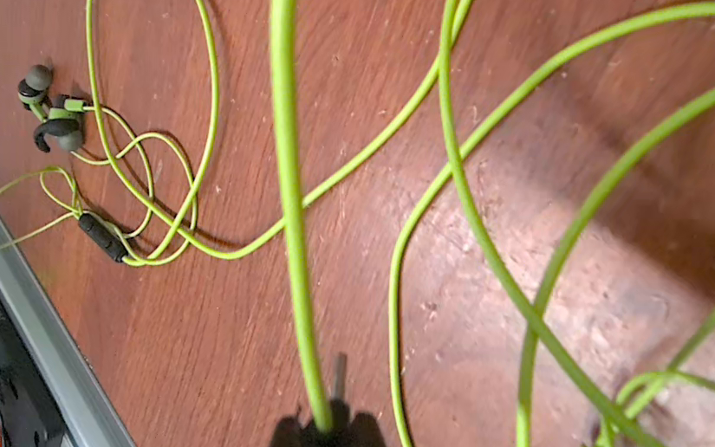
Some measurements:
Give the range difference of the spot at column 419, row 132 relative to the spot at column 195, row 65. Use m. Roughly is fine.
-0.05
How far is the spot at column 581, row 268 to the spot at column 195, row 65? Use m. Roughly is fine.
0.14
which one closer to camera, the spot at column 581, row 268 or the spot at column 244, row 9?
spot at column 581, row 268
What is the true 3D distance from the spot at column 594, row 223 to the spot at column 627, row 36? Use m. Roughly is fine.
0.04
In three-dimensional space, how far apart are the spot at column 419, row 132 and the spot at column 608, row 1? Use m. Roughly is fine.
0.05
